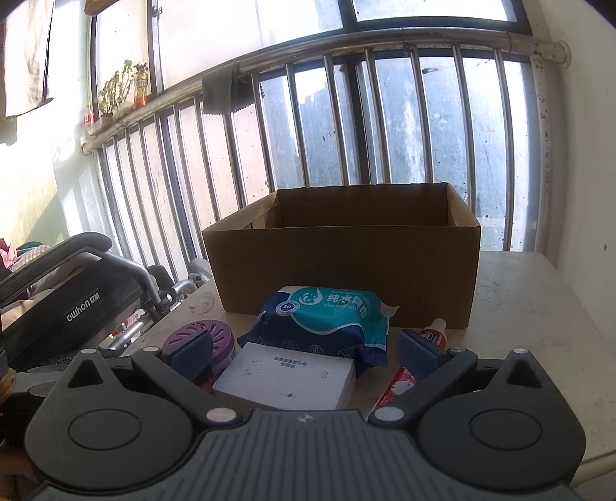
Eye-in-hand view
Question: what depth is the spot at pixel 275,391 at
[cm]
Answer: Close to 18.8 cm.

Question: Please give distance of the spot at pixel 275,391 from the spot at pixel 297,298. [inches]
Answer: It comes to 3.5 in.

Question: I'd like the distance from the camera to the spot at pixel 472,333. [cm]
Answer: About 25.4 cm from the camera.

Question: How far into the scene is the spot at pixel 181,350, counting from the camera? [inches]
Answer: 3.8 in or so.

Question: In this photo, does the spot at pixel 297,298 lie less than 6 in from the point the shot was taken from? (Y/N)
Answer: N.

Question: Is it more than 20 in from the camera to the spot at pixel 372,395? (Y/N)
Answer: N.

